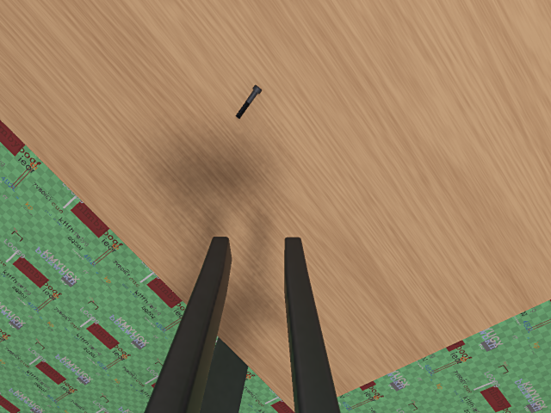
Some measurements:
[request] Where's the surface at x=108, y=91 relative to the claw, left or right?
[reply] left
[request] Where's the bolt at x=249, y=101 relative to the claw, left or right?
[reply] left
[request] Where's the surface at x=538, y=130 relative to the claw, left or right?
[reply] right
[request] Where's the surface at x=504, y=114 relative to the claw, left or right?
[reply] right
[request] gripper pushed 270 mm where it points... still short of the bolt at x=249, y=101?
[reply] nope
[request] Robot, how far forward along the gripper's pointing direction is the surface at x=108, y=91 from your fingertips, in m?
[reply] 0.135
